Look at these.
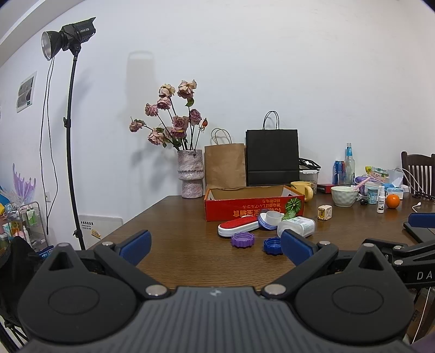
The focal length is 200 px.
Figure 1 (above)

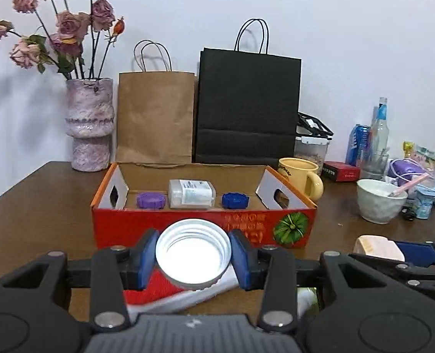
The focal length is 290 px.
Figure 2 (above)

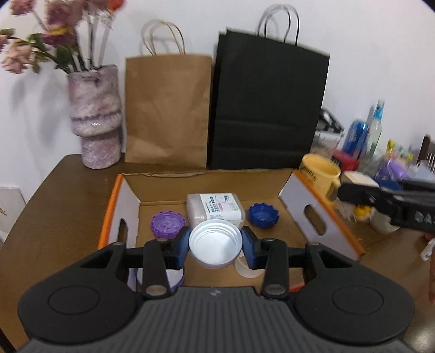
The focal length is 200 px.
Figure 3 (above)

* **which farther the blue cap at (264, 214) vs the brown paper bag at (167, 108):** the brown paper bag
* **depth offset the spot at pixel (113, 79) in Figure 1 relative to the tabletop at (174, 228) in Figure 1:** 19.2 in
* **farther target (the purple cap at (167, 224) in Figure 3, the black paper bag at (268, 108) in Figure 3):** the black paper bag
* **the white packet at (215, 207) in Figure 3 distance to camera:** 12.2 in
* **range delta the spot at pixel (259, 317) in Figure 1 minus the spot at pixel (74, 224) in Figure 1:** -47.5 in
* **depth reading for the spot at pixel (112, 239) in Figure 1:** 19.5 in
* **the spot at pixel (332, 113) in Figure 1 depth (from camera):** 38.3 in
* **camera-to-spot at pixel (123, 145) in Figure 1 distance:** 44.4 in
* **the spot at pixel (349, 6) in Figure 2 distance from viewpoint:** 28.6 in
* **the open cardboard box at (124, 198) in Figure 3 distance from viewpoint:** 11.4 in
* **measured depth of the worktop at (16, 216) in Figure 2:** 16.7 in
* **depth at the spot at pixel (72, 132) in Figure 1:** 45.6 in
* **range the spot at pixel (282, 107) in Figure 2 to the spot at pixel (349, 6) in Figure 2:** 17.7 in
